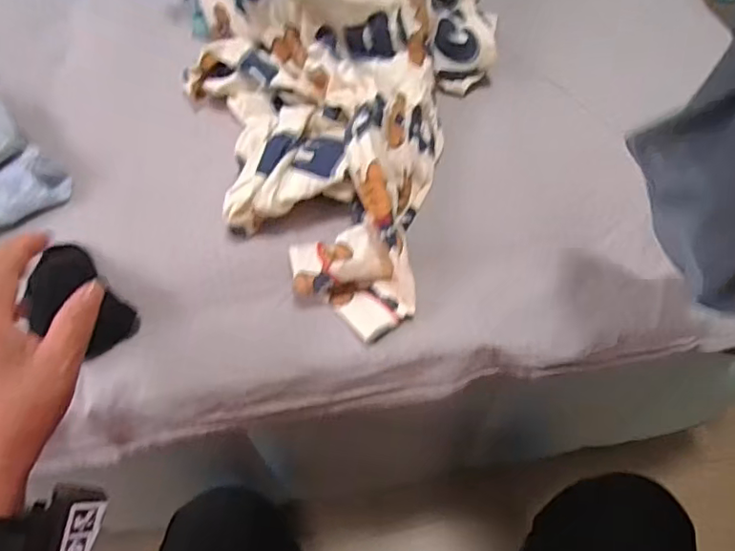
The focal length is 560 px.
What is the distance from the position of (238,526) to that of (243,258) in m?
0.241

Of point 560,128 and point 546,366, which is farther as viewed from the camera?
point 560,128

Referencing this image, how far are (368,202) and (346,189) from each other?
43 mm

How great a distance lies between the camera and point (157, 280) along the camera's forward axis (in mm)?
474

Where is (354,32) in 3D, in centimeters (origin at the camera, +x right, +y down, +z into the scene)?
(-1.1, -22.4, 53.9)

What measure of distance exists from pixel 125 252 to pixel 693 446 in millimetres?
925

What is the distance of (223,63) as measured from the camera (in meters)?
0.552

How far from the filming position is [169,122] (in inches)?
22.67

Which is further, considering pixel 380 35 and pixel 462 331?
pixel 380 35

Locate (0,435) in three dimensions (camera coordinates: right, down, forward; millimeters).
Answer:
(-196, 87, 297)

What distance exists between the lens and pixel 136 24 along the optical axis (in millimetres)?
669

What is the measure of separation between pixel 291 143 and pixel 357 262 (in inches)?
4.65

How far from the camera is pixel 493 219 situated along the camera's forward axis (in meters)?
0.529

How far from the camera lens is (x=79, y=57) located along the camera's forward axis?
641 mm

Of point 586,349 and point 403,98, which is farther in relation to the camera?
point 403,98

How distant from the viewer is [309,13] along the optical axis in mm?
519

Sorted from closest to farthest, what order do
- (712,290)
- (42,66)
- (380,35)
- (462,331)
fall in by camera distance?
(712,290), (462,331), (380,35), (42,66)

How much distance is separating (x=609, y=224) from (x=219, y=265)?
0.354 metres

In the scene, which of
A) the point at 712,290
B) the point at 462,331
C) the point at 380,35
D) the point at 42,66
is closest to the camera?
the point at 712,290

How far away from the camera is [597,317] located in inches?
19.10

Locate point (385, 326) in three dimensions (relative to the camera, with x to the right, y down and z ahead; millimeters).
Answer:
(14, 41, 443)

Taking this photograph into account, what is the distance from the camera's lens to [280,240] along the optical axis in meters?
0.496

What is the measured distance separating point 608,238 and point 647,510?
0.264 m
